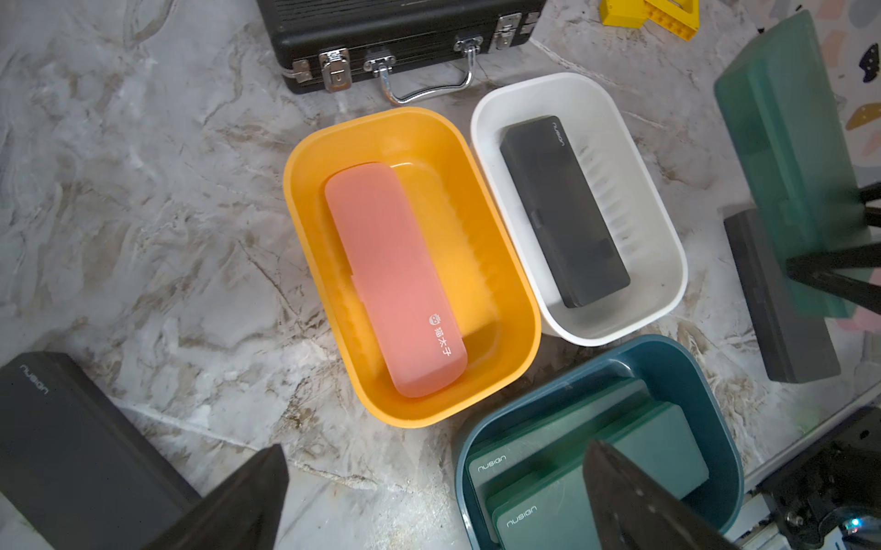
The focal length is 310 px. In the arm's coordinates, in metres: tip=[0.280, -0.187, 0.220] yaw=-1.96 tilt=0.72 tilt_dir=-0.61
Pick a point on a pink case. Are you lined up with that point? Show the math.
Pink case: pixel (396, 279)
Where the gripper would land if lowered straight down: (397, 397)
Error right in the image ~ -0.004 m
Error up in the image ~ 0.099 m
Image right, in the arm's axes = (cos(yaw), sin(yaw)) = (cos(-1.96), sin(-1.96)) = (-0.379, -0.925)
Image up, in the arm's axes = (-sin(yaw), cos(yaw)) = (0.925, -0.379)
Move = error right * image right + error up * image up = -0.004 * (-0.379, -0.925) + 0.099 * (0.925, -0.379) = (0.093, -0.034) m
Goal = tip + move = (0.280, -0.187) + (0.093, -0.034) = (0.373, -0.221) m
Length of the move = sqrt(0.093**2 + (-0.034)**2) = 0.099 m
Lined up (within 0.02 m)? 0.099 >= 0.02, so no
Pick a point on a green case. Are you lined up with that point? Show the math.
Green case: pixel (503, 457)
Where the gripper would land if lowered straight down: (397, 397)
Error right in the image ~ 0.092 m
Error up in the image ~ -0.049 m
Image right, in the arm's axes = (cos(yaw), sin(yaw)) = (cos(-1.96), sin(-1.96)) = (-0.379, -0.925)
Image up, in the arm's axes = (-sin(yaw), cos(yaw)) = (0.925, -0.379)
Move = error right * image right + error up * image up = 0.092 * (-0.379, -0.925) + (-0.049) * (0.925, -0.379) = (-0.080, -0.067) m
Goal = tip + move = (0.280, -0.187) + (-0.080, -0.067) = (0.200, -0.254) m
Length of the move = sqrt((-0.080)**2 + (-0.067)**2) = 0.104 m
Lined up (within 0.02 m)? 0.104 >= 0.02, so no
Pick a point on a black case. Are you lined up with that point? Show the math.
Black case: pixel (417, 29)
Where the gripper would land if lowered straight down: (397, 397)
Error right in the image ~ 0.010 m
Error up in the image ~ 0.331 m
Image right, in the arm's axes = (cos(yaw), sin(yaw)) = (cos(-1.96), sin(-1.96)) = (-0.379, -0.925)
Image up, in the arm's axes = (-sin(yaw), cos(yaw)) = (0.925, -0.379)
Move = error right * image right + error up * image up = 0.010 * (-0.379, -0.925) + 0.331 * (0.925, -0.379) = (0.302, -0.135) m
Goal = tip + move = (0.280, -0.187) + (0.302, -0.135) = (0.582, -0.322) m
Length of the move = sqrt(0.302**2 + (-0.135)**2) = 0.331 m
Lined up (within 0.02 m)? 0.331 >= 0.02, so no
